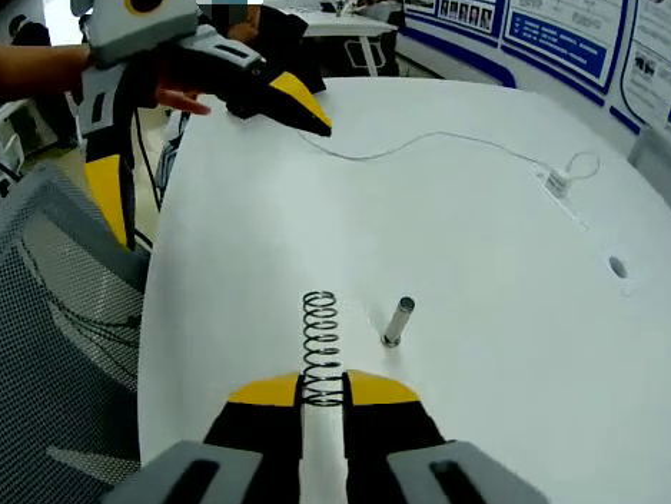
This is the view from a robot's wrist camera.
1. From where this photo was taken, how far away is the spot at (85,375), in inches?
About 7.6 inches
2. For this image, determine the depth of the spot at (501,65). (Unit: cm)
About 209.6 centimeters
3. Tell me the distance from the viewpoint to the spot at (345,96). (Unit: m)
About 0.589 meters
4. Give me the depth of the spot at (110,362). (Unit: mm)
About 225 millimeters
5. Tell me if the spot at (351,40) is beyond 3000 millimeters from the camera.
No
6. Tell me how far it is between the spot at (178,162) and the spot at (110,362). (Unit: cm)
About 31.5 centimeters
